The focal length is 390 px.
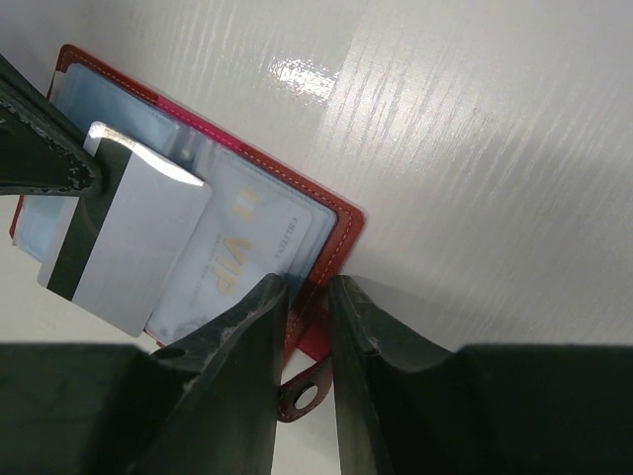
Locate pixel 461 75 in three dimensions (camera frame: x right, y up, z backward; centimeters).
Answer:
(4.5, 5.4, -12.4)

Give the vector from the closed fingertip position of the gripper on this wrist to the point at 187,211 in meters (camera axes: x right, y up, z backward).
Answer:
(-0.053, 0.030, -0.005)

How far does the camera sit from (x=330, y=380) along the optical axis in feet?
0.502

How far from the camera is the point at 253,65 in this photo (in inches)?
5.68

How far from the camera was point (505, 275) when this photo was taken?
0.131 metres

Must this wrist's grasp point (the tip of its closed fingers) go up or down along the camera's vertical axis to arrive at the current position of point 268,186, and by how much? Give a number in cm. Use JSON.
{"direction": "up", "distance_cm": 3.9}

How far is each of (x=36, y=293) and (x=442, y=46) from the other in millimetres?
229

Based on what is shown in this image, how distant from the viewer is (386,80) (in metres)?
0.131

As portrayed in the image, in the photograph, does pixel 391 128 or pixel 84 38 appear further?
pixel 84 38

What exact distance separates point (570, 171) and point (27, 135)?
0.599 ft

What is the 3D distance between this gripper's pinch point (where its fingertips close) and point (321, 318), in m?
0.013

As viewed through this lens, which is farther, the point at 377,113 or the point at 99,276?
the point at 99,276

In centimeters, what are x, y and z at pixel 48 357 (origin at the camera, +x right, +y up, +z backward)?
(-2.2, -1.0, -3.0)

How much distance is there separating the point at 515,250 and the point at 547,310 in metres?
0.023

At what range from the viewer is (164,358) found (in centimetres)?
6.7

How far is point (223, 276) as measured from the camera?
155 mm

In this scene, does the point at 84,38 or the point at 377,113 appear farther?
the point at 84,38

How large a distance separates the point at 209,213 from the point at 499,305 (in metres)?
0.114

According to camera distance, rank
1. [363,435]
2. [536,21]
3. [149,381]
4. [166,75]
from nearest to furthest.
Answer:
[149,381] → [363,435] → [536,21] → [166,75]

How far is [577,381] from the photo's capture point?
1.17 inches

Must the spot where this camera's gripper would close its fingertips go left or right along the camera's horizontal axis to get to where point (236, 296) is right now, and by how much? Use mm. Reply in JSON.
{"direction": "left", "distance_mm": 32}

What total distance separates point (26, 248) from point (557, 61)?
0.247m

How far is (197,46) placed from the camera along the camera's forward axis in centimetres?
14.9

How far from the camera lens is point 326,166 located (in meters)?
0.143

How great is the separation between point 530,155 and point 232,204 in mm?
106

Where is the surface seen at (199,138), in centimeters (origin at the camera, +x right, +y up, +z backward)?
(-4.9, 4.0, -15.0)

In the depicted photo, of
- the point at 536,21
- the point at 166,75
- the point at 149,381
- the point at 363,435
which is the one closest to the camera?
the point at 149,381
